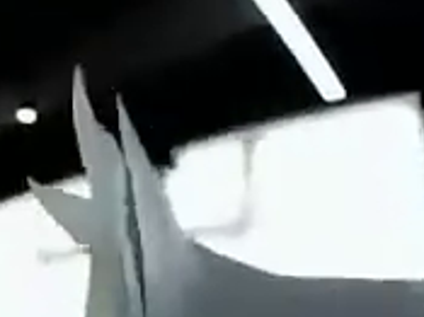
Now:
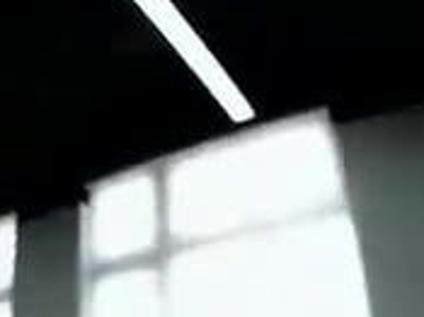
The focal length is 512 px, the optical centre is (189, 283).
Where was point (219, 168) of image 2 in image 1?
[308, 143]
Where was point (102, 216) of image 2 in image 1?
[187, 181]
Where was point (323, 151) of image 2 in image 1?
[412, 135]
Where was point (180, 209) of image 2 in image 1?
[264, 179]
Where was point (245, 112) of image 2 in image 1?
[337, 92]
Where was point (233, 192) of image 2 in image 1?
[319, 168]
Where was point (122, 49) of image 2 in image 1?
[216, 19]
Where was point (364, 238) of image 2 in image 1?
out of view
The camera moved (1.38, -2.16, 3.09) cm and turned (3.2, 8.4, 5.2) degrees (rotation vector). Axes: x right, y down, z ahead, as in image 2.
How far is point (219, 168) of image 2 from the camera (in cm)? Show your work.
In image 1: (308, 143)
Lens distortion: too large to triangulate
Depth: about 312.4 cm
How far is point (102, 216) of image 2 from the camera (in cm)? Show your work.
In image 1: (187, 181)
Lens distortion: small
Corrected for the turn = (187, 181) rotated by (-3.2, -8.4, -5.2) degrees = (104, 213)
Disparity in y = 213 - 216 = -3 px, too small to triangulate
Depth: about 345.0 cm
